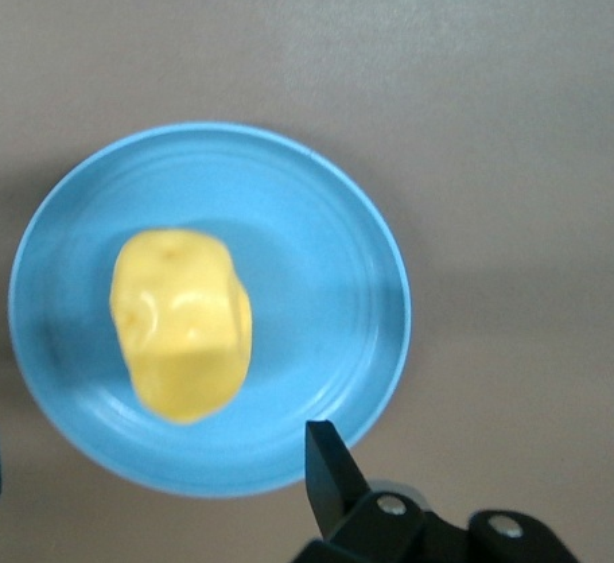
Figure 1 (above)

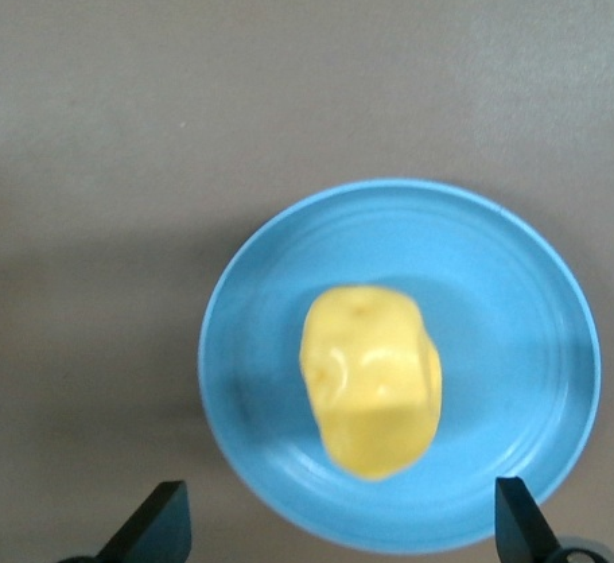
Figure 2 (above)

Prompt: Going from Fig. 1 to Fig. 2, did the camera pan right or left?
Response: left

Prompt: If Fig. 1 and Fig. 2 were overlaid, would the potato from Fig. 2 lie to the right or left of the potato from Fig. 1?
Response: right

